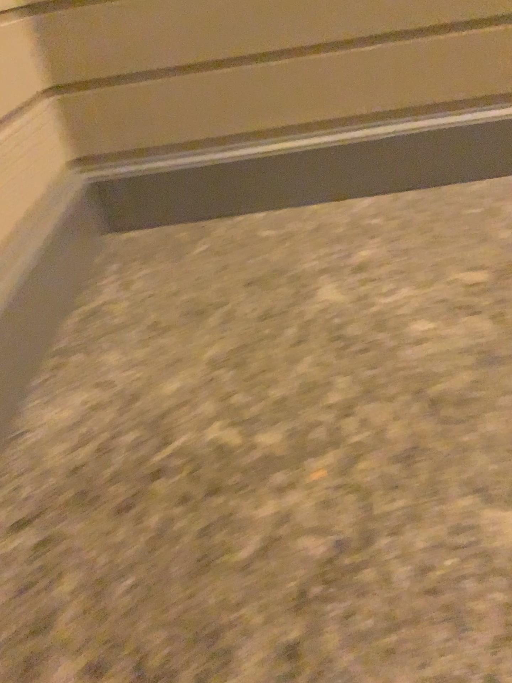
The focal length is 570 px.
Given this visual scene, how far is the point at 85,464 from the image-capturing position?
4.62ft

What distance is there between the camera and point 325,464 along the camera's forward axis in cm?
129

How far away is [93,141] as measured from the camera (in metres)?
2.50

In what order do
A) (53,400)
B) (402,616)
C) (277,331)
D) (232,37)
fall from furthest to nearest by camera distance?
(232,37) → (277,331) → (53,400) → (402,616)

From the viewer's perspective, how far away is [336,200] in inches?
103

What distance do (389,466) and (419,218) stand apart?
1349 mm

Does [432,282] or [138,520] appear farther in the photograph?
[432,282]

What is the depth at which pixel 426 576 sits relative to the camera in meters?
1.03

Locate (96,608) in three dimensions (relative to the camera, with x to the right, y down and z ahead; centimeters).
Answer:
(-30, 52, 108)

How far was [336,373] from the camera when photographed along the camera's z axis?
1562 mm

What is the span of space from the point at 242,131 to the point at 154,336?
115cm

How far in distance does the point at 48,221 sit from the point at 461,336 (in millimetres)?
1390

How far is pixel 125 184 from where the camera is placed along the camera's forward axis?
2.57 metres

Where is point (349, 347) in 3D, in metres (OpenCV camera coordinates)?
(0.28, 0.04, 1.65)

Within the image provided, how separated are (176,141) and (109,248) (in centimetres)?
57

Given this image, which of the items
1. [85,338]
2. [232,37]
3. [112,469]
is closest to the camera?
[112,469]

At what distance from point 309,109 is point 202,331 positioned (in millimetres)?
1212

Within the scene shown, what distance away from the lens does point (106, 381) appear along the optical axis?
1686 millimetres

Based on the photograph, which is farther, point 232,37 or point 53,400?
point 232,37

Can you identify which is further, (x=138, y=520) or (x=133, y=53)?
(x=133, y=53)

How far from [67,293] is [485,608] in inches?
59.6

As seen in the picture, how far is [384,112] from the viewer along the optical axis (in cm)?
246

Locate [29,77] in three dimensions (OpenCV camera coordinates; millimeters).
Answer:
(-770, -876, 1934)
